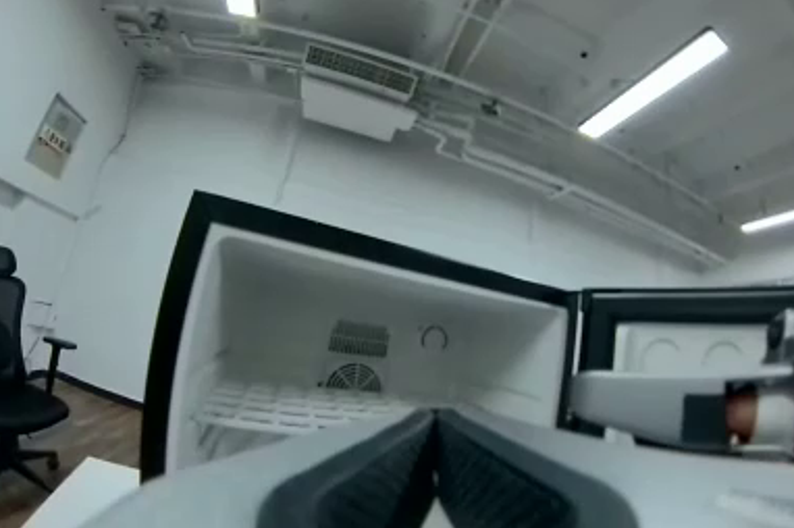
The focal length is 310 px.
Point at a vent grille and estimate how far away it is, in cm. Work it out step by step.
Pixel: (352, 337)
Edge pixels: (331, 336), (387, 342)
Size in the image = √((387 − 331)² + (342 − 336)²) = 56 px
Real size ≈ 8.4 cm
Depth = focal length × real size / size in the image = 310 × 8.4 / 56 = 46.5 cm
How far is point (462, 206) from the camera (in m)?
3.12
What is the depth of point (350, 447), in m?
0.08
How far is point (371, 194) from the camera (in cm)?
288.0
